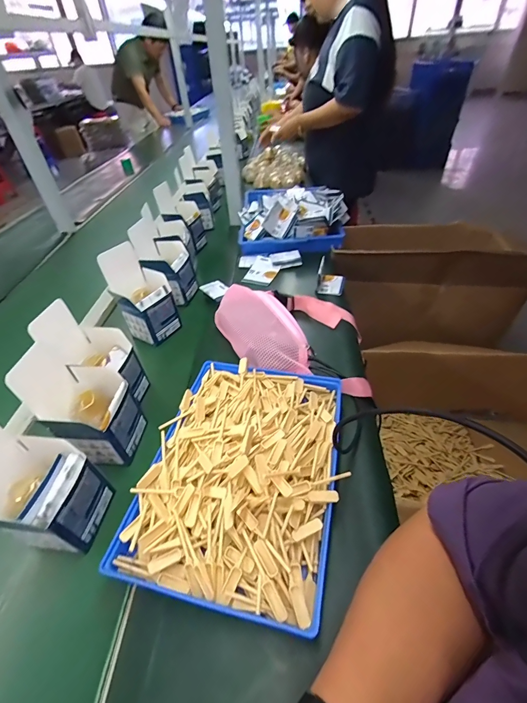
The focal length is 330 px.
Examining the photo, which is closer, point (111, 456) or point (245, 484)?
point (245, 484)

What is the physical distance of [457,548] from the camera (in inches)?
11.27

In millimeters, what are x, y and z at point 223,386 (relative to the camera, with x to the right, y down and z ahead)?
(-64, 55, 514)

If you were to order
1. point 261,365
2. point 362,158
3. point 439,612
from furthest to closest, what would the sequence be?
point 362,158, point 261,365, point 439,612

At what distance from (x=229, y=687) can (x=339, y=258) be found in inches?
32.46

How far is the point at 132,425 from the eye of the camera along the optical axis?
19.21 inches

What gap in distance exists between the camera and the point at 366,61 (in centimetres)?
108.4

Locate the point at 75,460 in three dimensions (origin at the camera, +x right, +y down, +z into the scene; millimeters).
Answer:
(-223, 129, 387)

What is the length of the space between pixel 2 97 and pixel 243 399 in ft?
3.378

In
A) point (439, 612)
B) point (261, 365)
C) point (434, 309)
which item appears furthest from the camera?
point (434, 309)

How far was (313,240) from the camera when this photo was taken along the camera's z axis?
2.764 feet

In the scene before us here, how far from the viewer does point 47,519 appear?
13.39 inches

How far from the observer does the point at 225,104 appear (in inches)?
32.68

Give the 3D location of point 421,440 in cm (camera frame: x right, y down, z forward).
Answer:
(43.8, 24.5, 90.1)

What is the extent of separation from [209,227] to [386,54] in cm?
80.0

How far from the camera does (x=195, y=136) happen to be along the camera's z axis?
246.6 cm

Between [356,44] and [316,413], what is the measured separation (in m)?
1.198

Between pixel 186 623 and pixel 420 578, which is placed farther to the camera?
pixel 186 623

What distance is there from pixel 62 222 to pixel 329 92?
1006 millimetres

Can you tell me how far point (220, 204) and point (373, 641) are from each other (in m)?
1.249

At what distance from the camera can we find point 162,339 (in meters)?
0.686

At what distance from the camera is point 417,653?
10.15 inches

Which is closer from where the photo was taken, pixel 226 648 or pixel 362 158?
pixel 226 648
